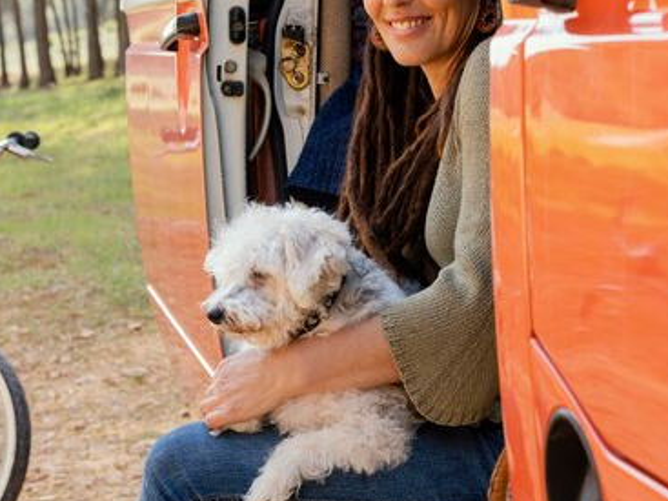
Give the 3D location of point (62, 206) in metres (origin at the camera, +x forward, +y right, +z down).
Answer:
(13.22, -2.49, -0.40)

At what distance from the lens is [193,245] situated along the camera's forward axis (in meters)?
4.09

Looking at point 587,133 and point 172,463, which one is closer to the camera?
point 587,133

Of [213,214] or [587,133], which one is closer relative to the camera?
[587,133]

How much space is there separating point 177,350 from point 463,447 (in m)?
2.14

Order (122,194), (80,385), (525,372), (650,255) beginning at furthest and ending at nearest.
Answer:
(122,194) > (80,385) > (525,372) > (650,255)

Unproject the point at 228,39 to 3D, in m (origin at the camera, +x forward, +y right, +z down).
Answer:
(3.85, -0.28, -0.56)

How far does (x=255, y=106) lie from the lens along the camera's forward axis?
397 centimetres

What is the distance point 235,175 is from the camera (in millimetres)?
3900

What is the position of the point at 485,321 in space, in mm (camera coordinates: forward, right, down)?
(2436, 254, 119)

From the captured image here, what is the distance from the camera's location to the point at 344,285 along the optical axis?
2724mm

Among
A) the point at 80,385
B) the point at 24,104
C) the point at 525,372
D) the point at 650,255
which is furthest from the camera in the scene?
the point at 24,104

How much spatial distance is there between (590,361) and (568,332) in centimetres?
7

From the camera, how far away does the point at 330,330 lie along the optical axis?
2.71 meters

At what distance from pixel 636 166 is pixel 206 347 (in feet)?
8.53

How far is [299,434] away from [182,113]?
169 cm

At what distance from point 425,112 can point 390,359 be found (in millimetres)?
679

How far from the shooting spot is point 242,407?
2726 mm

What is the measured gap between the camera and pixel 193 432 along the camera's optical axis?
2.77 m

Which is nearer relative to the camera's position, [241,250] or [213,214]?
[241,250]

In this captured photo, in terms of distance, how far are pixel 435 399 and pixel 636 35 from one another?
3.72ft

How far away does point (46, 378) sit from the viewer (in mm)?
7384

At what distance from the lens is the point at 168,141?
172 inches
